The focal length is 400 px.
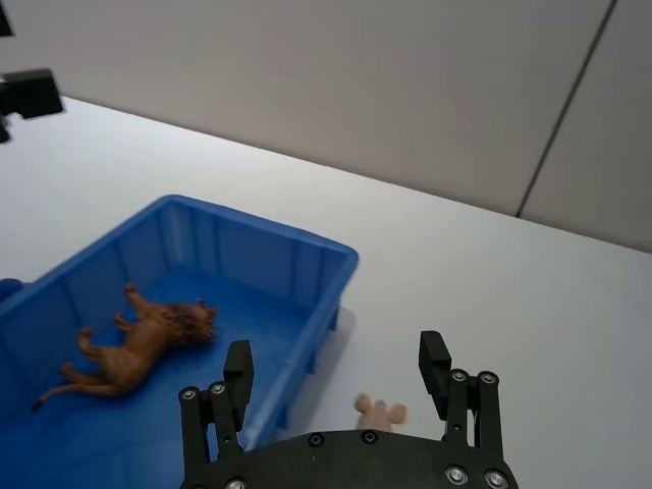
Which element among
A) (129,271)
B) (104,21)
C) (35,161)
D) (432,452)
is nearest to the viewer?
(432,452)

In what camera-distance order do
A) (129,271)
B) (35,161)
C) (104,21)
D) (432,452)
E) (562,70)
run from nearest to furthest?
(432,452) → (129,271) → (562,70) → (35,161) → (104,21)

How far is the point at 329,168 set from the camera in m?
0.564

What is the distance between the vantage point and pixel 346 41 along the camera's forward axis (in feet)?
1.578

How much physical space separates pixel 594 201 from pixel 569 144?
3.18 inches

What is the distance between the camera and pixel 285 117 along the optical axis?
1.862 ft

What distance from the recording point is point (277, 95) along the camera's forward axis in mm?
552

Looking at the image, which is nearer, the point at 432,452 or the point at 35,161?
the point at 432,452

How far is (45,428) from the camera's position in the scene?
251mm

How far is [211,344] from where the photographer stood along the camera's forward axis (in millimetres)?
313

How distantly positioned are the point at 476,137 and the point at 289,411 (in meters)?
0.389

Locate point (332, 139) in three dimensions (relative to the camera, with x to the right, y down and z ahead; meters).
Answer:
(0.012, -0.148, 0.561)

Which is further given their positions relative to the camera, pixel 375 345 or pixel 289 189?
pixel 289 189

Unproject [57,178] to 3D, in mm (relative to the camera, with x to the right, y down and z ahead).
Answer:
(-325, -81, 484)

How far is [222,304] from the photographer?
34.6 cm

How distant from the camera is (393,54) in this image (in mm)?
471

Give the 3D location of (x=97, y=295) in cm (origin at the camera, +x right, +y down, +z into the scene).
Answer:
(-16.6, 3.7, 29.1)

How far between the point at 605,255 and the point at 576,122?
0.518 ft

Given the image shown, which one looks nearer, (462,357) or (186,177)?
(462,357)

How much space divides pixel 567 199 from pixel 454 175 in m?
0.138

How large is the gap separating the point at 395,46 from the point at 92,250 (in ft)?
1.271

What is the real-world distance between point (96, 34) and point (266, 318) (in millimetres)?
545

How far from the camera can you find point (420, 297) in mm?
387
